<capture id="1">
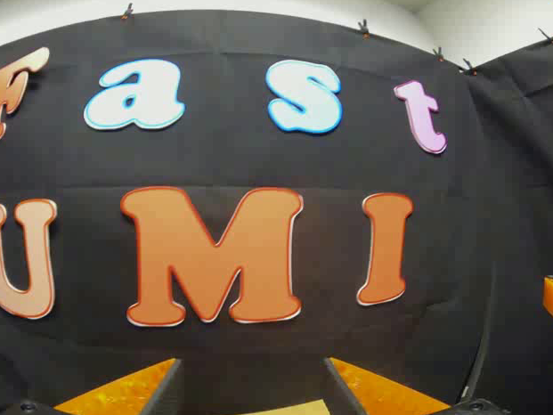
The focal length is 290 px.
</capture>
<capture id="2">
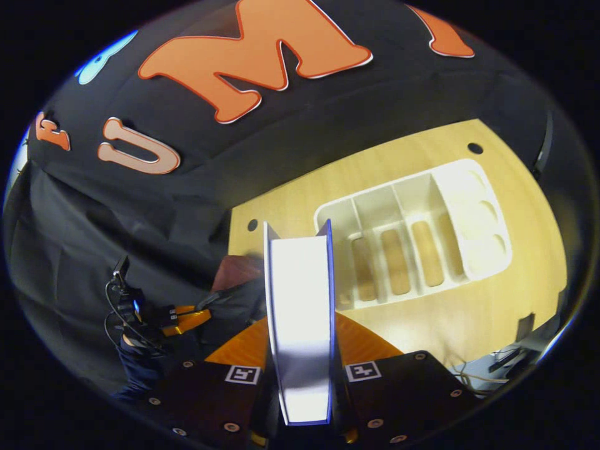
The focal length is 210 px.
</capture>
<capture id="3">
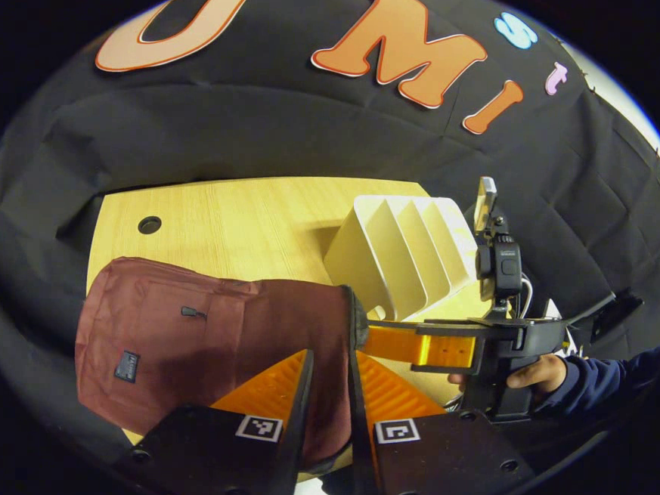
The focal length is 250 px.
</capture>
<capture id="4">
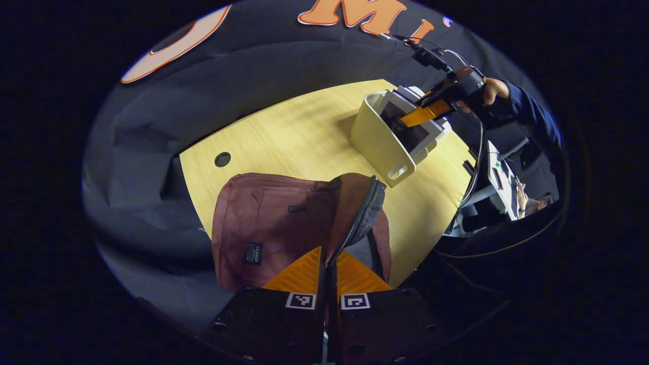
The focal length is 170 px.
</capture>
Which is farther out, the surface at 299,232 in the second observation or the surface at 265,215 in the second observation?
The surface at 265,215 in the second observation
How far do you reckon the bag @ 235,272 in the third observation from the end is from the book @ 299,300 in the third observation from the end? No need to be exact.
~51 cm
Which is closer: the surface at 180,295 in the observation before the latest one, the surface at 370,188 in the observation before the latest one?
The surface at 180,295 in the observation before the latest one
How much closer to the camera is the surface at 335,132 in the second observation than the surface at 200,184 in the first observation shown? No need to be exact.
12 cm
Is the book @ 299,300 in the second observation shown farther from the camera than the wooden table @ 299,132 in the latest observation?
No
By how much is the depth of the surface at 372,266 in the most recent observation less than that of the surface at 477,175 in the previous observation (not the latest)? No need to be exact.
64 cm
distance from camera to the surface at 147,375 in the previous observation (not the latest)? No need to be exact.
~21 cm
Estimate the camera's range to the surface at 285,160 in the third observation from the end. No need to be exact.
~57 cm
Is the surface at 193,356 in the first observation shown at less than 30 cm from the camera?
No
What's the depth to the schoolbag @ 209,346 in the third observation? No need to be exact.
~28 cm
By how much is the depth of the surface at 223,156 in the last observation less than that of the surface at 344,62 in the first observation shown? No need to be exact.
28 cm
